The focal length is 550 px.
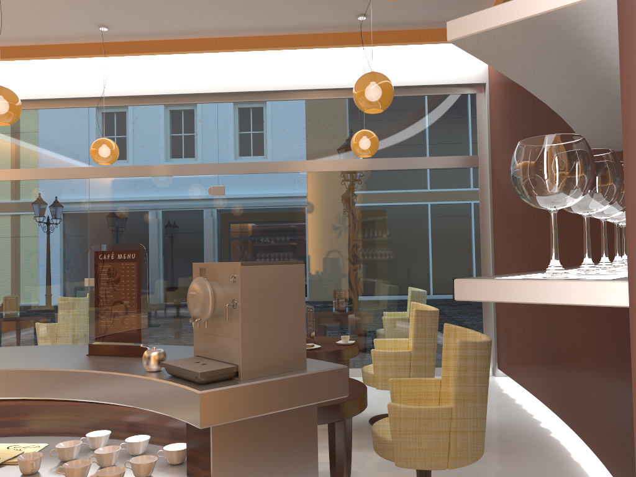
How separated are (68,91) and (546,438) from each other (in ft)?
21.3

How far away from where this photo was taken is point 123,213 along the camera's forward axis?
6.87 m

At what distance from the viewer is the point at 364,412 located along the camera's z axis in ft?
16.8

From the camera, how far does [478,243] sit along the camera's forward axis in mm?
6630

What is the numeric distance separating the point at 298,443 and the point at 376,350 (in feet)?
9.39

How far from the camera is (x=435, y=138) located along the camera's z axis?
6698 mm

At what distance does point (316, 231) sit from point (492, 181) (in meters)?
2.18

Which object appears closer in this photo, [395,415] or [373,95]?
[395,415]

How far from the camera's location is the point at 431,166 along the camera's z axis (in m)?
6.68

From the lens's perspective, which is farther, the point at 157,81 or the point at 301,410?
the point at 157,81

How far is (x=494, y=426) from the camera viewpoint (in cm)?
463

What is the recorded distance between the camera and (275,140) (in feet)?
22.3

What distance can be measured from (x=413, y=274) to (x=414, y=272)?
0.02 meters

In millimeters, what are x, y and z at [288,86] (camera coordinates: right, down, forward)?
(-360, -1854, 6724)

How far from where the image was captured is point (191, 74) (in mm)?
6791

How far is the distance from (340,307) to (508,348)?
77.4 inches

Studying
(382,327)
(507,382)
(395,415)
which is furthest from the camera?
(382,327)

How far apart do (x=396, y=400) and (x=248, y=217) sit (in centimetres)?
383

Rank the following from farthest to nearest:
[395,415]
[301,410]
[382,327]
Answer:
[382,327] > [395,415] > [301,410]

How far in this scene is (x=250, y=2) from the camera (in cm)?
548

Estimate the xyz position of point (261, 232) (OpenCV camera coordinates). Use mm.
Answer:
(-698, -73, 6769)

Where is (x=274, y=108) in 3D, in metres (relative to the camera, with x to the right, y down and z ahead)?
(-0.54, -1.61, 6.81)

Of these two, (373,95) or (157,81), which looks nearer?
(373,95)
